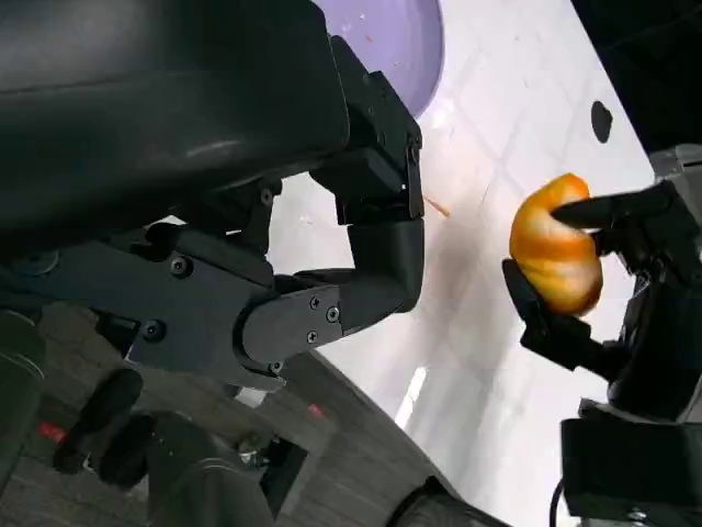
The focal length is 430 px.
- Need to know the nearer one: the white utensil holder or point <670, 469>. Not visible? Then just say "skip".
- skip
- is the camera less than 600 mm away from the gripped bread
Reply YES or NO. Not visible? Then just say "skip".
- YES.
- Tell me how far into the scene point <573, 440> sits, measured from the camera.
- 225 mm.
